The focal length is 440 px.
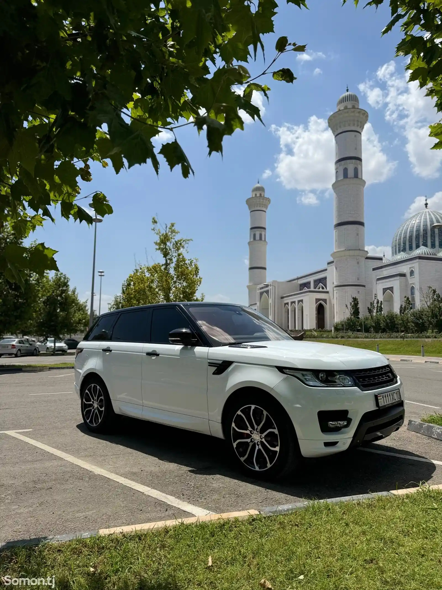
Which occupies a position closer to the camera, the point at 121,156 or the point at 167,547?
the point at 121,156

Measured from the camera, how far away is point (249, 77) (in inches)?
75.7

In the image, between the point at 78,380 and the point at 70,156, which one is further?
the point at 78,380

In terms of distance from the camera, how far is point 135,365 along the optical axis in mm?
5621

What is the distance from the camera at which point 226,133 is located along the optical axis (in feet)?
5.73

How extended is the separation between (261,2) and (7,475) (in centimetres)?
462

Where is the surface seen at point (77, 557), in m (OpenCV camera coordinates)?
(-0.86, 1.56, 2.62)

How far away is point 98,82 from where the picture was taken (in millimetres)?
2154

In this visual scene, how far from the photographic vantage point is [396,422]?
175 inches

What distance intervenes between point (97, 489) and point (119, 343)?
95.8 inches

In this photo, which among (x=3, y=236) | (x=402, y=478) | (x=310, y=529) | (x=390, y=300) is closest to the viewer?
(x=310, y=529)

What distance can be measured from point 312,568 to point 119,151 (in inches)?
95.7

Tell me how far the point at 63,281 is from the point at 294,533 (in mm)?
36836

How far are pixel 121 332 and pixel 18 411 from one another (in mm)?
3322

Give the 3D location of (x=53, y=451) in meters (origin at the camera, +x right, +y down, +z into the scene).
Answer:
(-2.03, 1.89, 5.31)

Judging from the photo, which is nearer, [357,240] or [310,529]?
[310,529]

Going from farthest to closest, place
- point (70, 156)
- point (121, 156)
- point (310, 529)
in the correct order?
point (310, 529), point (70, 156), point (121, 156)

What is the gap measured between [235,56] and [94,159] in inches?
66.2

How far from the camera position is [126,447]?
549 cm

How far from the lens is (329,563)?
2520mm

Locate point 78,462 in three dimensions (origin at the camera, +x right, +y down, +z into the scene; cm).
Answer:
(-157, 184, 483)

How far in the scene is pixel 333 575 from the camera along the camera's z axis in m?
2.42

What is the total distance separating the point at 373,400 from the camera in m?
4.09
